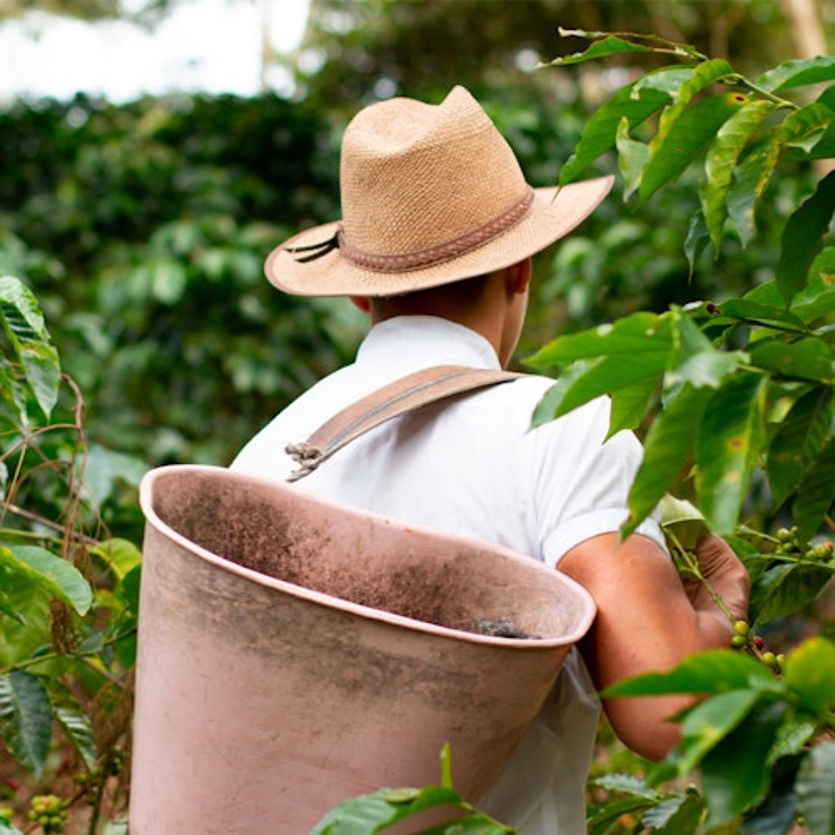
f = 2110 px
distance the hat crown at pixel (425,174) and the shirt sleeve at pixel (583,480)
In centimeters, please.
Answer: 36.4
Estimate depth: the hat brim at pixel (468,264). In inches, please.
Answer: 76.2
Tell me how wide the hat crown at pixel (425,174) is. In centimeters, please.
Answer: 16.3
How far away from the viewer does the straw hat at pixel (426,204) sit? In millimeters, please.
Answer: 1957
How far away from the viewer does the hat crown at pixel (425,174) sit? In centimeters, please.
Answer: 195.7
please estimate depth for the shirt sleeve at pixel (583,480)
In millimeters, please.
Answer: 1762
